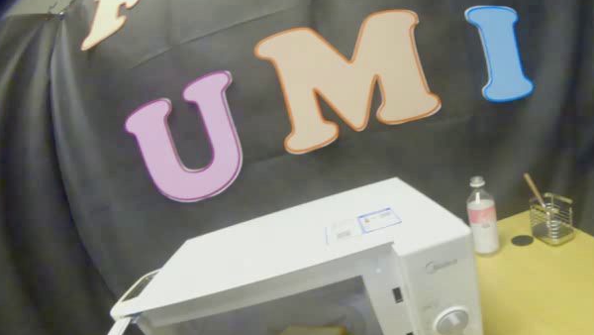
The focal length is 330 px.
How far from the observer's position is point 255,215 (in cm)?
73.7

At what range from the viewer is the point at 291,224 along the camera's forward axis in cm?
45.4

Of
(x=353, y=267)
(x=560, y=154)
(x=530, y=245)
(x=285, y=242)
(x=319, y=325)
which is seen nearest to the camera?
(x=353, y=267)

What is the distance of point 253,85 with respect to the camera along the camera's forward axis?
68.4cm

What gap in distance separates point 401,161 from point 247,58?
1.459 ft

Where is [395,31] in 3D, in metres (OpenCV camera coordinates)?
(0.187, -0.357, 0.630)

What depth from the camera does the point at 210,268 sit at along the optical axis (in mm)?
378

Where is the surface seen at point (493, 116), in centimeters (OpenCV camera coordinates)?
(45.0, -16.0, 64.3)

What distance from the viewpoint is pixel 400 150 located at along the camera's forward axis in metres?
0.679

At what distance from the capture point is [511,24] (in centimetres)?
58.7

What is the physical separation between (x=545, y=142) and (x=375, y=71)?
48.3 centimetres

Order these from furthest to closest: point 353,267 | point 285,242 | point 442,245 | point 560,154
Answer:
1. point 560,154
2. point 285,242
3. point 353,267
4. point 442,245

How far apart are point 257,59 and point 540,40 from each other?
0.698 metres

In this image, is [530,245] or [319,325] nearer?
[319,325]

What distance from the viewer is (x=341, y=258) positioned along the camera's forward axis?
0.969 feet

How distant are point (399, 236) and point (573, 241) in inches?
20.48

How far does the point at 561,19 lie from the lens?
55.6 centimetres

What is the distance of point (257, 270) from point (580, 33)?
39.98 inches

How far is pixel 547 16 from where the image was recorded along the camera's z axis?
1.869 feet

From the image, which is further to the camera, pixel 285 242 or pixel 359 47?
pixel 359 47

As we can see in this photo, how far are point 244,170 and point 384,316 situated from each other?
0.503 metres

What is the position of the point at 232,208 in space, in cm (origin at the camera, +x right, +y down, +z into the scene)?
(-15.8, 10.2, 74.2)

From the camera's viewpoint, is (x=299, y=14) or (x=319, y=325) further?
(x=299, y=14)
